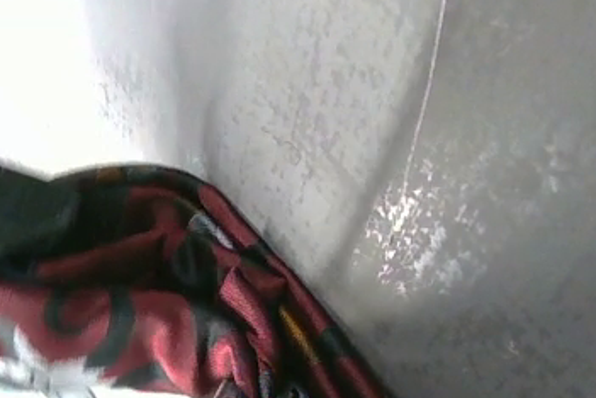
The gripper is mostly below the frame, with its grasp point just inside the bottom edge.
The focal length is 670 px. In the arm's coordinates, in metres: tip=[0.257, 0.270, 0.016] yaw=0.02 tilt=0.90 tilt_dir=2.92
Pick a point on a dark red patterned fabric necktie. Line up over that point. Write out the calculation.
Dark red patterned fabric necktie: pixel (162, 295)
Spot straight below the gripper: (291, 376)
Gap right in the image ~ -0.014 m
Gap up in the image ~ 0.025 m
Image right, in the arm's axes = (cos(yaw), sin(yaw)) = (cos(0.02), sin(0.02)) = (1.000, 0.020)
Image up, in the arm's axes = (-sin(yaw), cos(yaw)) = (-0.020, 1.000)
Move = gap right * image right + gap up * image up = -0.014 * (1.000, 0.020) + 0.025 * (-0.020, 1.000) = (-0.015, 0.025) m
Goal = tip + move = (0.257, 0.270) + (-0.015, 0.025) = (0.242, 0.295) m
Distance to move = sqrt((-0.015)**2 + 0.025**2) = 0.029 m
Lined up before the move (within 0.02 m)? 0.029 >= 0.02, so no
